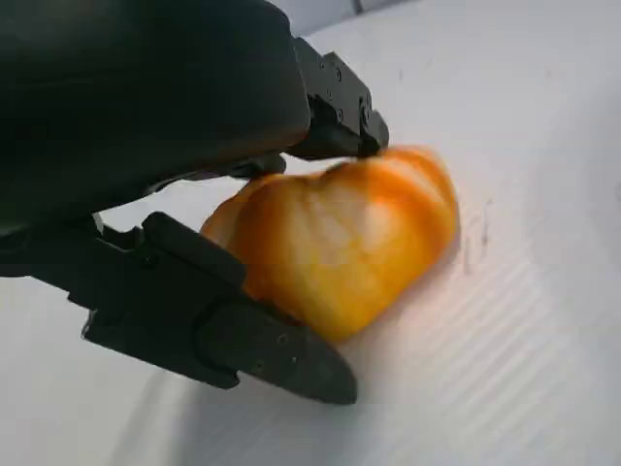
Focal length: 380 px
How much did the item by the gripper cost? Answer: The photo can't show that.
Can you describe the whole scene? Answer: A black robotic gripper reaches in from the left, with its fingers around a shiny, golden-orange item that looks like a bread roll. Behind and below it is a pale, whitish surface with a few faint marks. The picture is a slightly blurry close-up.
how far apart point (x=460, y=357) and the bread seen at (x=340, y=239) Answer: roughly 54 millimetres
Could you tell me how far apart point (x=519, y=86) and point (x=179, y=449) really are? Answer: roughly 231 millimetres
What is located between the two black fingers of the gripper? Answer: An orange-brown, bread-like item is between the gripper's fingers.
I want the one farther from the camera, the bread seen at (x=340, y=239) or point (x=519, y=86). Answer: point (x=519, y=86)
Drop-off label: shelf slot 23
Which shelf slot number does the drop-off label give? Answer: Slot 23
